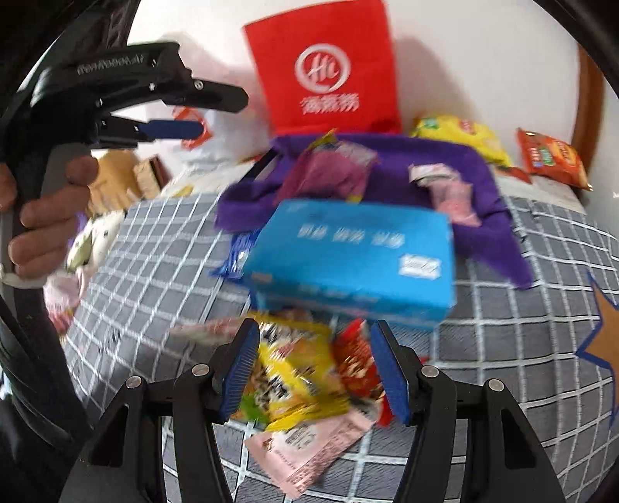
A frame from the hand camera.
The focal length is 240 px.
**Question:** Is the blue box at pixel (348, 263) more remote from the camera than the surface at (392, 132)? Reply YES or NO.
**Answer:** NO

**Question:** Has the surface at (304, 71) got more than 180 mm of space between it and the camera? Reply YES or NO.
**Answer:** YES

**Question:** How far is the surface at (458, 170) from where the picture was taken? (Unit: millimetres) Number only.
**Answer:** 280

**Question:** closest to cam between the surface at (182, 279) and the surface at (192, 348)?
**Answer:** surface at (192, 348)

**Question:** Depth reading at the surface at (209, 248)? (Unit: millimetres) Number only.
**Answer:** 285

**Question:** What distance separates the surface at (182, 279) from the blue box at pixel (348, 263)? (Unit: millimetres) Number only.
**Answer:** 212

